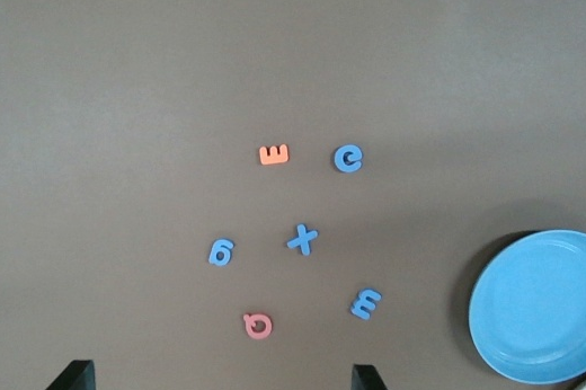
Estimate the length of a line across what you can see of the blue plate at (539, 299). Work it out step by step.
Real size ≈ 19.5 cm
Edge pixels: (538, 232), (538, 383)
Size in the image = 383 - 232 = 151 px
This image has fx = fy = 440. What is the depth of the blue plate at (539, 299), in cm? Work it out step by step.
Depth = focal length × real size / size in the image = 440 × 19.5 / 151 = 56.8 cm
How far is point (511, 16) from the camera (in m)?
0.491
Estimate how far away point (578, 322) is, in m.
0.553
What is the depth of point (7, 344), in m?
0.548
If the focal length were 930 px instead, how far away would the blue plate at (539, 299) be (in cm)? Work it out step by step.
Depth = focal length × real size / size in the image = 930 × 19.5 / 151 = 120.1 cm
